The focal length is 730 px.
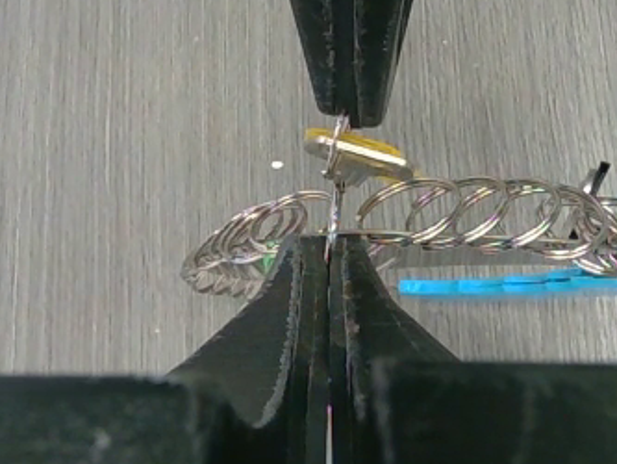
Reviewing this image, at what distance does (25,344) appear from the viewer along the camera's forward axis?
0.368 metres

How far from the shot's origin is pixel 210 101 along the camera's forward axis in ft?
1.169

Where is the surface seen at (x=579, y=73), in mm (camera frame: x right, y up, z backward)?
(117, 68, -304)

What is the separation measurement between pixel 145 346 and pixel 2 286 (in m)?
0.087

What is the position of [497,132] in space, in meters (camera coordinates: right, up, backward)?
(0.082, 0.043, -0.312)

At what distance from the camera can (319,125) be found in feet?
1.107

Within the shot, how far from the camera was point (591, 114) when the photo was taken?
301 millimetres

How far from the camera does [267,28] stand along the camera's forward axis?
0.352 meters

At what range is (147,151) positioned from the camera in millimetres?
363

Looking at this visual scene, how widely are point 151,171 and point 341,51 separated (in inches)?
9.88

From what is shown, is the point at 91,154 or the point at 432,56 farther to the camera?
the point at 91,154

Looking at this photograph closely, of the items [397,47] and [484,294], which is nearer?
[397,47]

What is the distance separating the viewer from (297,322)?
9.9cm

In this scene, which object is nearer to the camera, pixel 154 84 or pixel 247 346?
pixel 247 346

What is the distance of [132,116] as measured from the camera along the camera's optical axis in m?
0.368

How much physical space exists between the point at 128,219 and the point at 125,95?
6.5 centimetres

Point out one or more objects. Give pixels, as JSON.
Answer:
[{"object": "yellow-tagged key", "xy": [360, 153]}, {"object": "keyring", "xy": [490, 214]}]

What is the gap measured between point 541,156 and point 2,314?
271 mm
